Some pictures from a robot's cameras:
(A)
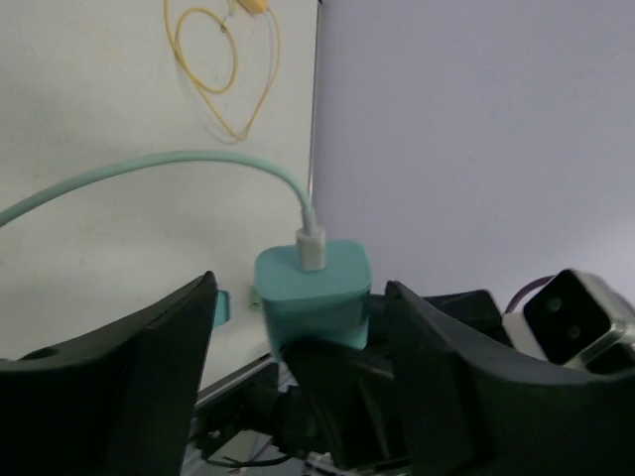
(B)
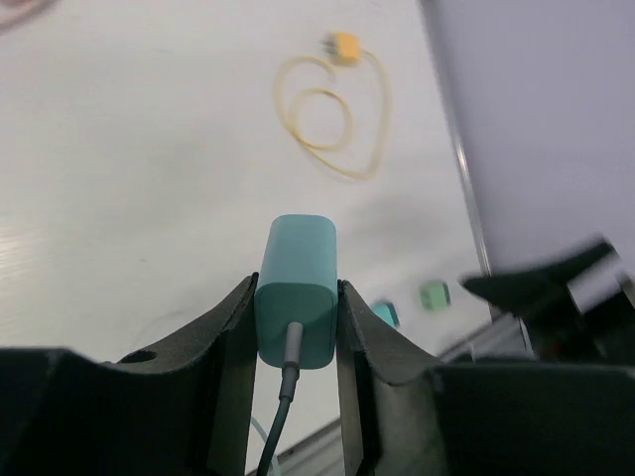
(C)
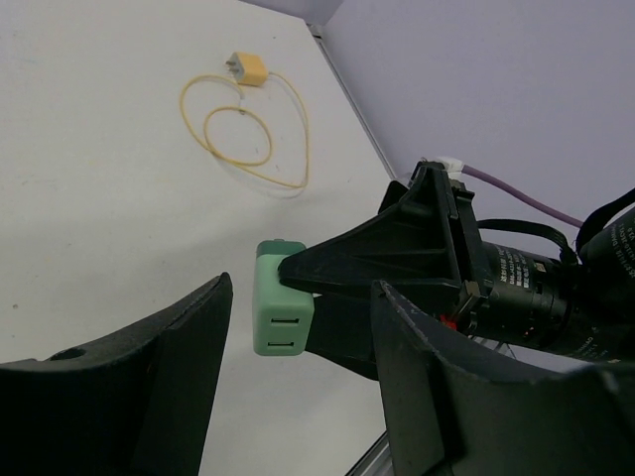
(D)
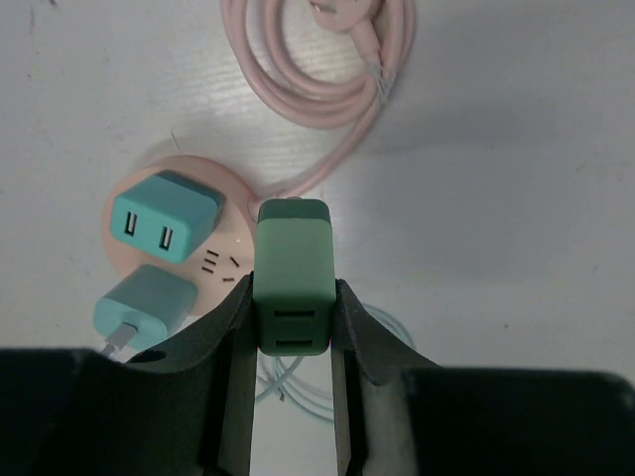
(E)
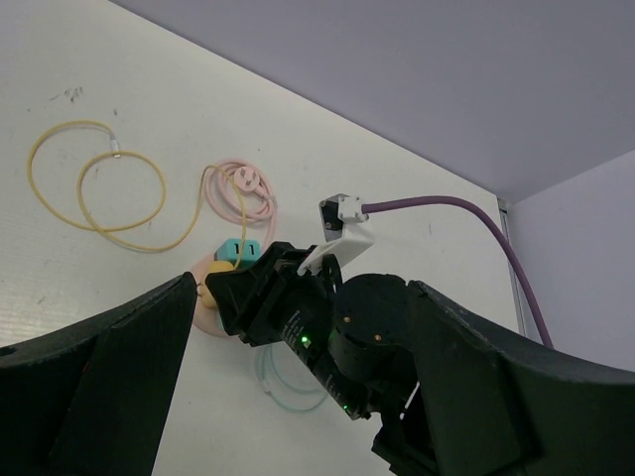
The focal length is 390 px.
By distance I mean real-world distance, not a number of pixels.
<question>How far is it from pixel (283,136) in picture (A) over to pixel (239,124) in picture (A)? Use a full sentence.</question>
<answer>Pixel (239,124) in picture (A) lies at a distance from pixel (283,136) in picture (A) of about 0.127 meters.</answer>
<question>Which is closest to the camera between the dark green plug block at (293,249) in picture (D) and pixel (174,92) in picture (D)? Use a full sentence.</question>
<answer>Between the dark green plug block at (293,249) in picture (D) and pixel (174,92) in picture (D), the one more in the foreground is the dark green plug block at (293,249) in picture (D).</answer>
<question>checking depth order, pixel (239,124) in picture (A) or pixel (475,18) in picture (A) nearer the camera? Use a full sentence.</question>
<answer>Out of pixel (239,124) in picture (A) and pixel (475,18) in picture (A), closest to the camera is pixel (239,124) in picture (A).</answer>
